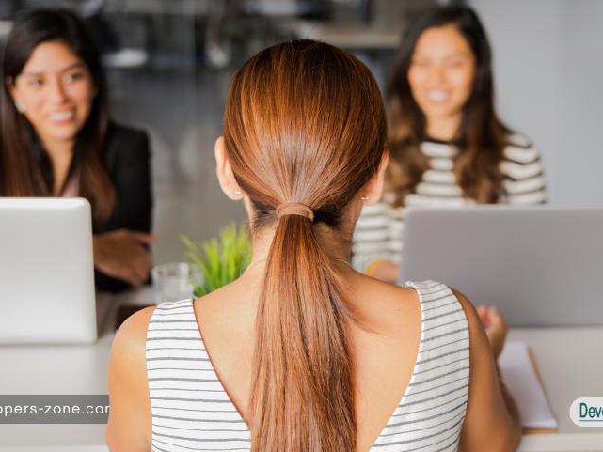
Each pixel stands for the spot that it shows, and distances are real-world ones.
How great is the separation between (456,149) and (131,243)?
0.95 metres

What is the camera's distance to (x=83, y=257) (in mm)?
1610

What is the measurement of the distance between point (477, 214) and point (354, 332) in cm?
60

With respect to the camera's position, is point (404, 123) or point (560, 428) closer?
point (560, 428)

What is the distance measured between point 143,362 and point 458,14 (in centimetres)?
156

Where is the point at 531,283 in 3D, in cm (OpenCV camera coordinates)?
(46, 12, 177)

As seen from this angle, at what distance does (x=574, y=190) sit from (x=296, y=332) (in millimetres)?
2717

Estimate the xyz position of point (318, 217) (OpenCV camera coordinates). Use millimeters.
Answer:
(22, -11, 1130)

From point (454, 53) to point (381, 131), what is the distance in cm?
131

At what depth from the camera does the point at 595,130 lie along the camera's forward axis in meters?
3.34

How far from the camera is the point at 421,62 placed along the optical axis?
2.40 meters

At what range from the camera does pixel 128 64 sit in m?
4.79

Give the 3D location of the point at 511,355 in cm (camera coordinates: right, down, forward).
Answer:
(41, 25, 170)

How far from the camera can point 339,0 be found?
4.88m

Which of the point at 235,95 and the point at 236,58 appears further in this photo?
the point at 236,58

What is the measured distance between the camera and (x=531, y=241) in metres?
1.70

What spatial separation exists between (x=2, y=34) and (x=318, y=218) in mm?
3742

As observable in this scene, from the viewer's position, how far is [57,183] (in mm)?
2504

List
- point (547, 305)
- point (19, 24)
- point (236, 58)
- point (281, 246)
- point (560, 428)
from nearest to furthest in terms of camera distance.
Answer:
point (281, 246) → point (560, 428) → point (547, 305) → point (19, 24) → point (236, 58)

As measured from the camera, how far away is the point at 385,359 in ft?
3.82

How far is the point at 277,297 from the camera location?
1.07m

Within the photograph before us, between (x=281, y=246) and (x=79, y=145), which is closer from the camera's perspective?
(x=281, y=246)

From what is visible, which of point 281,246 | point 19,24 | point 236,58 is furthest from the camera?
point 236,58
